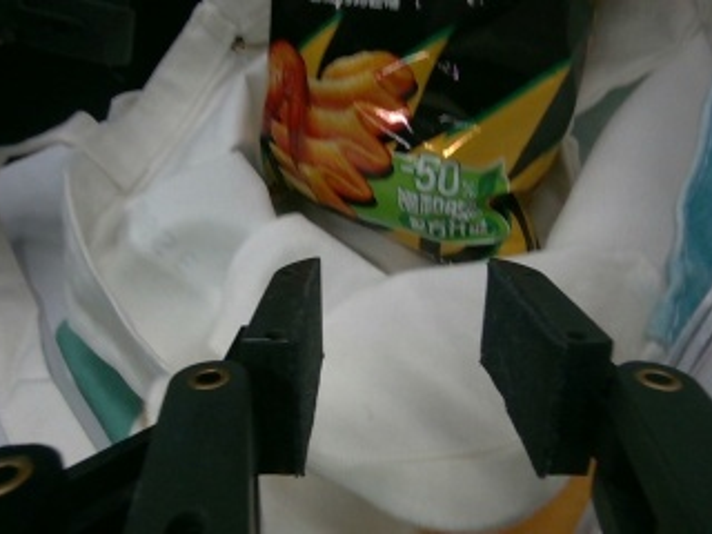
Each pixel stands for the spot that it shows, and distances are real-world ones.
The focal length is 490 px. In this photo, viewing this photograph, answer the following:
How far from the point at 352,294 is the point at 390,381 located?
0.037 meters

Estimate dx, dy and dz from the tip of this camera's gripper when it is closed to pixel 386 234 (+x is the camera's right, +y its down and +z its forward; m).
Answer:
(0.002, -0.020, 0.093)

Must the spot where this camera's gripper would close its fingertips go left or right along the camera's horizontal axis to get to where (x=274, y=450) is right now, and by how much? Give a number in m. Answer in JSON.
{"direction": "left", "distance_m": 0.023}

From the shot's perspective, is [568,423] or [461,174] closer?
[568,423]

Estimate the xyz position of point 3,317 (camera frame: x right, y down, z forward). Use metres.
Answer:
(-0.168, 0.024, 0.232)

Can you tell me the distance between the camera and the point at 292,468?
0.250 feet

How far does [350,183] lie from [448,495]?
11.9 cm

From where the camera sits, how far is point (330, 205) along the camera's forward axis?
0.686ft

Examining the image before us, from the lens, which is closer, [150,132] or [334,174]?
[334,174]

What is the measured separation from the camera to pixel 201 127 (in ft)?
0.875

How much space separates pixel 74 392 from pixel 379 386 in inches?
5.31

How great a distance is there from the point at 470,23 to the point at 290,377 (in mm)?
141

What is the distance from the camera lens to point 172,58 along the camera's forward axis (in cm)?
28.2

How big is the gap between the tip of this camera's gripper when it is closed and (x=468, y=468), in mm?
62

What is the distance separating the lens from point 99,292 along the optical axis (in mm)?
208

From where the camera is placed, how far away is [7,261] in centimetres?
26.0

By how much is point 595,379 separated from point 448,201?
12.1 centimetres

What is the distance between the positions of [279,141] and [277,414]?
0.159 metres

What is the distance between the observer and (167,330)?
0.640 ft

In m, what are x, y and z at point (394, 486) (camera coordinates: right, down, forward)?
(0.011, 0.064, 0.141)

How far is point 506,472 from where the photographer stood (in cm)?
13.6

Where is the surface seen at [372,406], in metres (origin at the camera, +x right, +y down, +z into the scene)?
(0.005, 0.044, 0.153)

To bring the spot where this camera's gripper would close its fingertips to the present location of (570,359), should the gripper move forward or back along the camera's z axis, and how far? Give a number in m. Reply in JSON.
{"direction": "back", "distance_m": 0.044}

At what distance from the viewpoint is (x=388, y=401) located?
0.153 meters

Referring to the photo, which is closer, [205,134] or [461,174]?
[461,174]

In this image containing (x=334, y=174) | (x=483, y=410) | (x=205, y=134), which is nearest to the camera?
(x=483, y=410)

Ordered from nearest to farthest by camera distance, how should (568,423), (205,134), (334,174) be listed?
(568,423) < (334,174) < (205,134)
